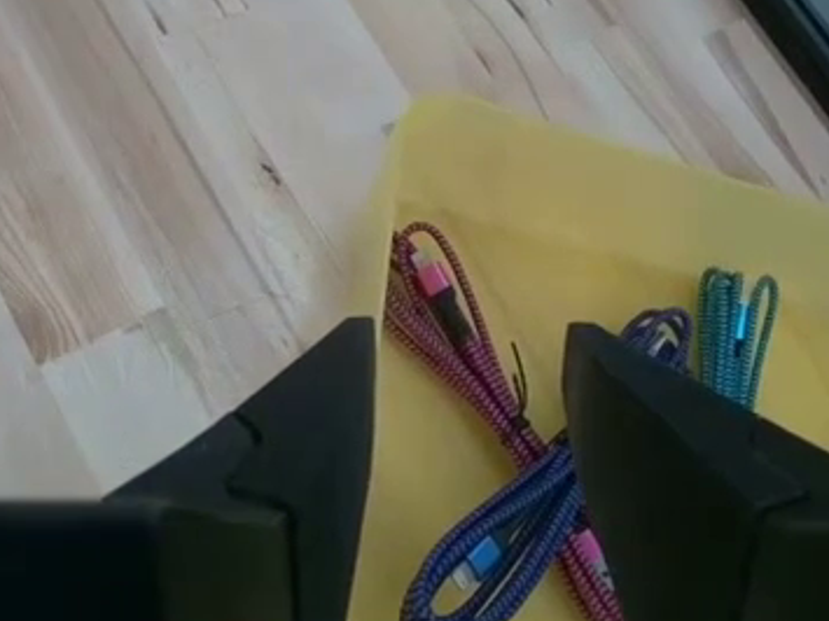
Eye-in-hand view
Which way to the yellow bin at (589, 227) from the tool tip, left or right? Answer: right
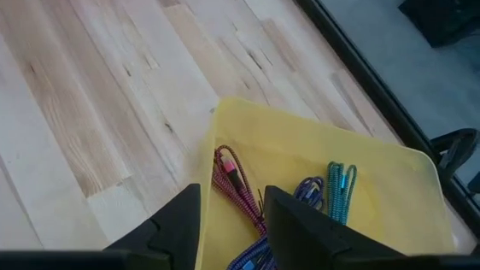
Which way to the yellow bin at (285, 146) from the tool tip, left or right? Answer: right
